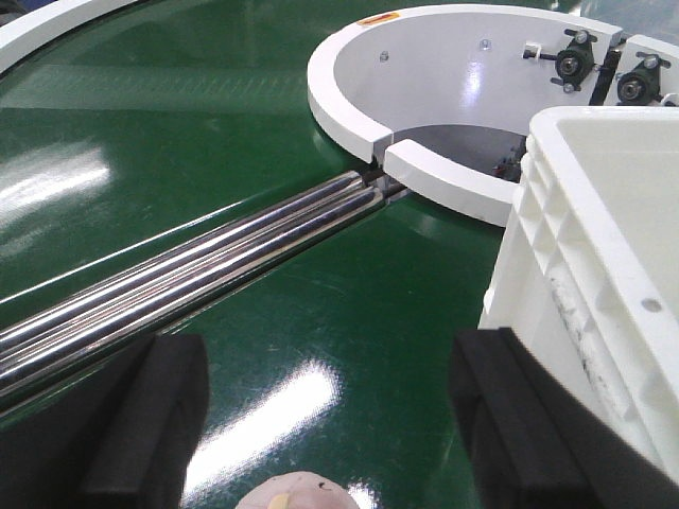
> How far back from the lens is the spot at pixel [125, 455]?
8.1 cm
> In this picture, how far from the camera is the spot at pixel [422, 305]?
47.6 cm
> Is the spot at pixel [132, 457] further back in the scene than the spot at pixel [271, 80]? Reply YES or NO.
NO
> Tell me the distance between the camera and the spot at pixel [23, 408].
40.8 cm
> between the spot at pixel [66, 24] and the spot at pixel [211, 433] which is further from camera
the spot at pixel [66, 24]
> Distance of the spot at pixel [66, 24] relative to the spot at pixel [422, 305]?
85.7 cm
